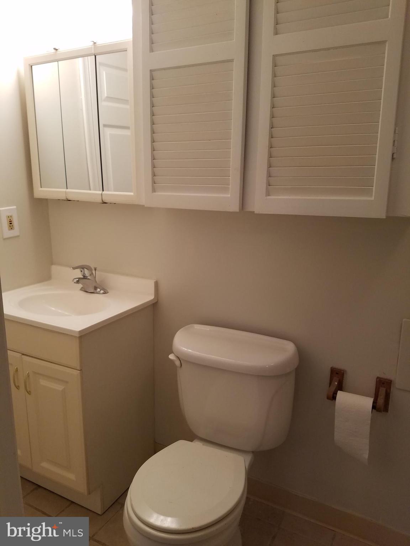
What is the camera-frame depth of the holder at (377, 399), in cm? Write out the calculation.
Opposite edges: (328, 384), (390, 398)
Actual size parallel to the image plane: about 22.0 cm
Size in the image = sqrt((390 - 328)^2 + (398 - 384)^2) = 64 px
Focal length: about 410 px
Distance = focal length * actual size / size in the image = 410 * 22.0 / 64 = 140.9 cm
